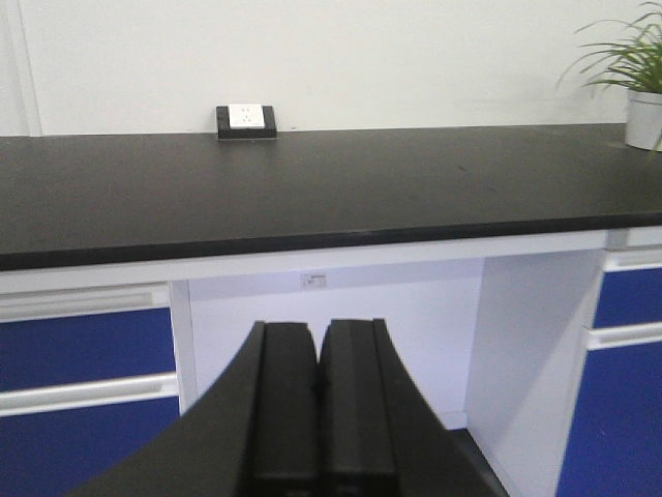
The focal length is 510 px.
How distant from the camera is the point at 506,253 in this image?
765mm

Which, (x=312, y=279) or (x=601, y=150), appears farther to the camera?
(x=601, y=150)

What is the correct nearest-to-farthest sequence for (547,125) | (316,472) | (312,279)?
(316,472) < (312,279) < (547,125)

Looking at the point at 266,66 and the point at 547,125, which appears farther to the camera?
the point at 547,125

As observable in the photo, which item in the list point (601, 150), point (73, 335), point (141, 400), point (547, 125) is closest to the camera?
point (73, 335)

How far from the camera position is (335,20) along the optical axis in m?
1.262

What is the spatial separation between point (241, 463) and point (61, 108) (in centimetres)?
133.6

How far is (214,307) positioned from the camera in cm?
108.1

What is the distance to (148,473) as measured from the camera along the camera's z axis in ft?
0.222

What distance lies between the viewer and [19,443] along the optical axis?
2.355 ft

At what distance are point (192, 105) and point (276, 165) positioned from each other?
0.393 metres

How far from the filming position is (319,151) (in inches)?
44.61

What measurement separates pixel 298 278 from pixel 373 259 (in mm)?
403

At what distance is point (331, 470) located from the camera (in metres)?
0.074

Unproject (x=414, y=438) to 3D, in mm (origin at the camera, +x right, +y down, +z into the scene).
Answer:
(14, 33, 79)

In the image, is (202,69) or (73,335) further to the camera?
(202,69)

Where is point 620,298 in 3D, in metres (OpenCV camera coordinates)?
(0.505, 0.127, 0.870)

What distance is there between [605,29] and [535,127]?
31.9cm

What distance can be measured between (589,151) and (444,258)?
64.2cm

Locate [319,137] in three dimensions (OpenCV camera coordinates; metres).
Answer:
(-0.008, -0.219, 1.279)

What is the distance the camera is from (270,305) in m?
1.108

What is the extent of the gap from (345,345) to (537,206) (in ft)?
2.563

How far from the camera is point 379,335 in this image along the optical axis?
4.35 inches
